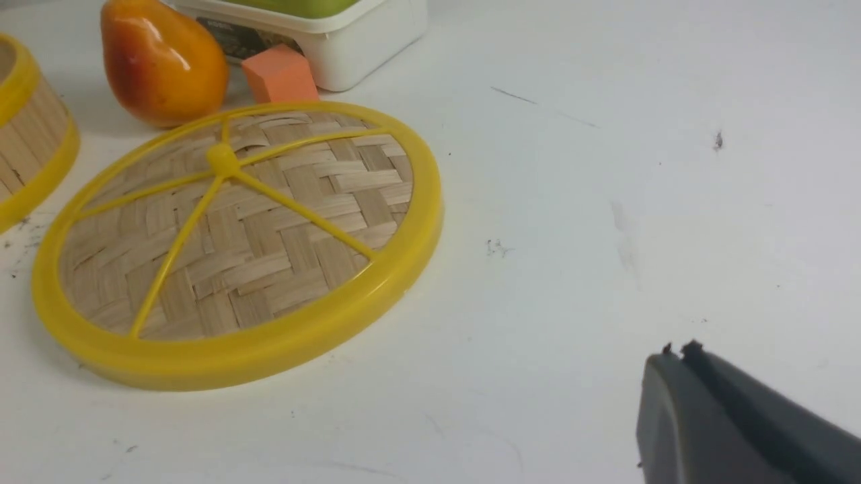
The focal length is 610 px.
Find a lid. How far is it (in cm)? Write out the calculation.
Pixel: (235, 243)
Endpoints: (37, 313), (440, 179)
Size in the image = √((440 − 37)² + (313 − 179)²) = 425 px
Real size ≈ 21.4 cm
Depth = focal length × real size / size in the image = 610 × 21.4 / 425 = 30.7 cm
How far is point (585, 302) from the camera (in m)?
0.288
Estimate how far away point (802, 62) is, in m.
0.416
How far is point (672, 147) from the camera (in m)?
0.366
